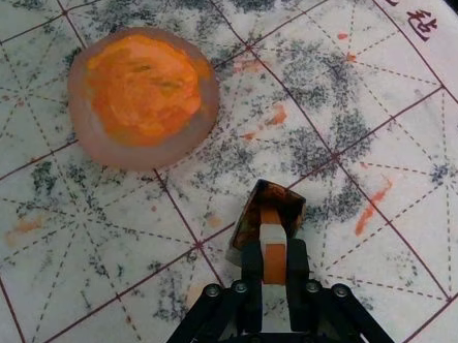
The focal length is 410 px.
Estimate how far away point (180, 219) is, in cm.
23.6
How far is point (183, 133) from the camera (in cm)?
24.6
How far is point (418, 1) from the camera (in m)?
0.304
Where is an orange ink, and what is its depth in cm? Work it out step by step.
Pixel: (143, 81)
Opposite edges: (97, 116), (190, 59)
Size in pixels = √((190 - 97)² + (116 - 59)²) = 109 px
Actual size ≈ 6.9 cm
Distance from the camera = focal length · actual size / size in pixels = 410 · 6.9 / 109 = 26.0 cm
